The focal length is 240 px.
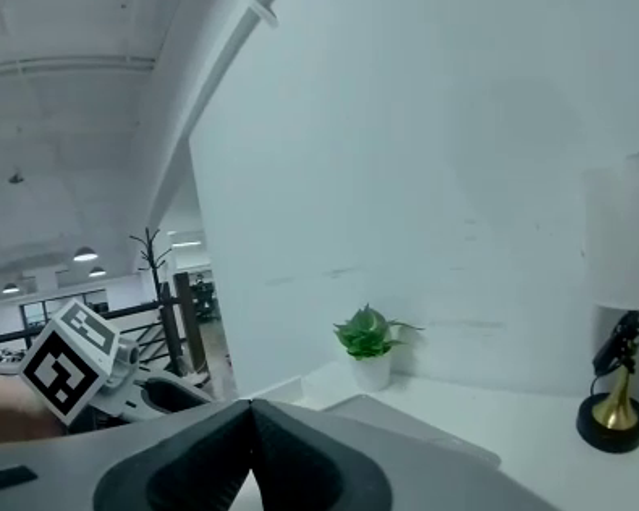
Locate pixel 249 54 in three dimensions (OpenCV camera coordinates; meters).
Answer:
(-0.243, -0.878, 0.881)

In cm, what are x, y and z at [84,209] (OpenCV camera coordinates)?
(-463.7, -110.8, 349.6)

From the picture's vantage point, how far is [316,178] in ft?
2.47

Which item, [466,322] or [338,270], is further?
[338,270]

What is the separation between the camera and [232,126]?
104.7 cm

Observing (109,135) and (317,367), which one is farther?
(109,135)

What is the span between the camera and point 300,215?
823mm

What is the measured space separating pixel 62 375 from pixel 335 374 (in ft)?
2.20

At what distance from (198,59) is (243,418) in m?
1.67

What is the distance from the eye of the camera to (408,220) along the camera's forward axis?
1.903 ft

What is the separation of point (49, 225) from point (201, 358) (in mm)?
4595

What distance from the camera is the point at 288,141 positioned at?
0.81 metres

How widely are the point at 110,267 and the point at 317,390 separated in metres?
5.15

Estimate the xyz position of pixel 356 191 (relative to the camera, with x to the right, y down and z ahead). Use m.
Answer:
(0.101, -0.170, 0.665)

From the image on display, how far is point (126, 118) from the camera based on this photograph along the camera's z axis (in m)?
2.41

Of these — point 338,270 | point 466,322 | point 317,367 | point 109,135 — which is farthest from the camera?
point 109,135

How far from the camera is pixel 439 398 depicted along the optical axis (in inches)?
18.57

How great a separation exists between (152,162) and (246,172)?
180.5 cm

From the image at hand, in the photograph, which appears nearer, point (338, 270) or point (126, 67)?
point (338, 270)

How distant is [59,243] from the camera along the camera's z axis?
3100 mm

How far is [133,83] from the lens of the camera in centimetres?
196.9

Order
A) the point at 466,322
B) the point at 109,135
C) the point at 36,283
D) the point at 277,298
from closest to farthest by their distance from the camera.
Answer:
the point at 466,322 → the point at 277,298 → the point at 109,135 → the point at 36,283

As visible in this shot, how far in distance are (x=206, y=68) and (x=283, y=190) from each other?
867 millimetres
